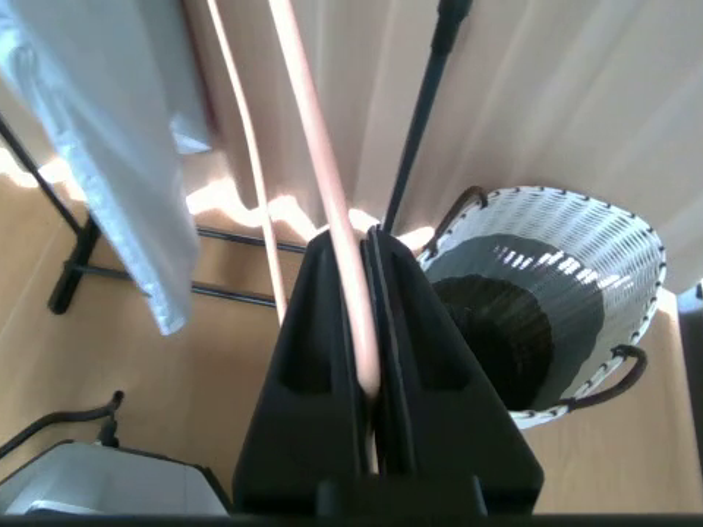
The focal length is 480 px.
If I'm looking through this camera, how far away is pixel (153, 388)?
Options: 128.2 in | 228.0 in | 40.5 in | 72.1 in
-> 40.5 in
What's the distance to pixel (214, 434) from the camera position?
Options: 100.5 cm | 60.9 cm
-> 100.5 cm
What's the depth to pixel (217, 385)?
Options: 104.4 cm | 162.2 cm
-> 104.4 cm
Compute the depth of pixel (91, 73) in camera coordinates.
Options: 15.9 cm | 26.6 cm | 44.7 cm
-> 44.7 cm
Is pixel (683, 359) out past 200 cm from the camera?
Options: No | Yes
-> No
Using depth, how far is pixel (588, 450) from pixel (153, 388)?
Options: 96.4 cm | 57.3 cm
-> 96.4 cm
